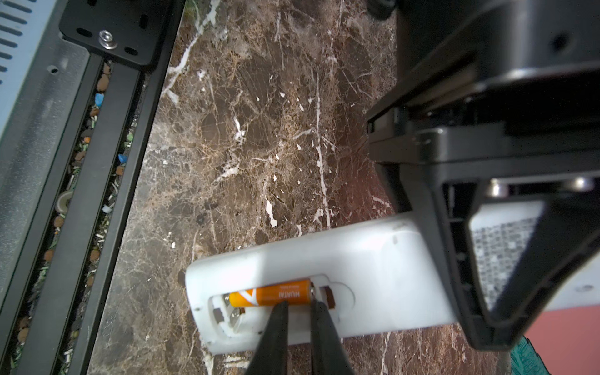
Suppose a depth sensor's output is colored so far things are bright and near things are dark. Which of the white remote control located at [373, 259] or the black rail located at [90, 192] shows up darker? The white remote control.
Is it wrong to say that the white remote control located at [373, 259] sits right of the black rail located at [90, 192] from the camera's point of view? No.
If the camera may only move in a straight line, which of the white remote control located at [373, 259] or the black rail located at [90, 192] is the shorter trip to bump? The white remote control.
